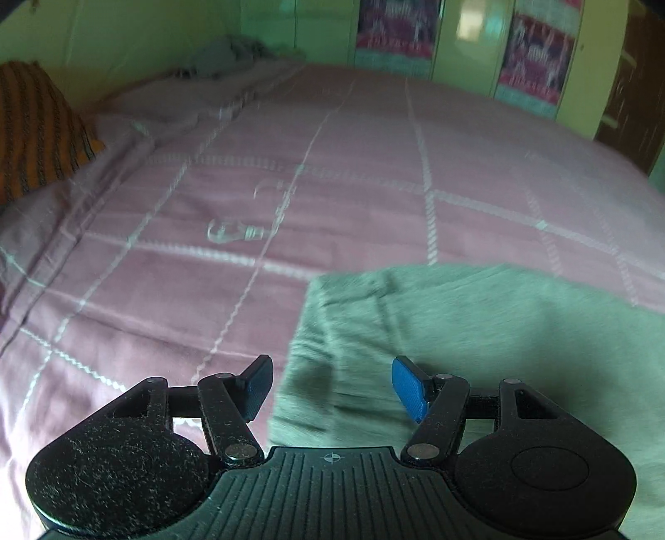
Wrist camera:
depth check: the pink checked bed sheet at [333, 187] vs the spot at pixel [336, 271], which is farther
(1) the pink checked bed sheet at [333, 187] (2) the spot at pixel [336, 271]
1
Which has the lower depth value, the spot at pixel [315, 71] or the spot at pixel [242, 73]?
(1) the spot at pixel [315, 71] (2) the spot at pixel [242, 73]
2
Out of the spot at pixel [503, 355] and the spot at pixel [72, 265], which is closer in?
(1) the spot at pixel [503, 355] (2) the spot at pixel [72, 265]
1
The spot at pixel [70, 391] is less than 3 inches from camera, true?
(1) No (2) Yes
1
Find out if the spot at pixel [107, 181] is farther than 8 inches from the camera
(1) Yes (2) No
1
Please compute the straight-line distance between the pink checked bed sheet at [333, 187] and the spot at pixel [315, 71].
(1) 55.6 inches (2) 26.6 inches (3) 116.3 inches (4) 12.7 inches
2
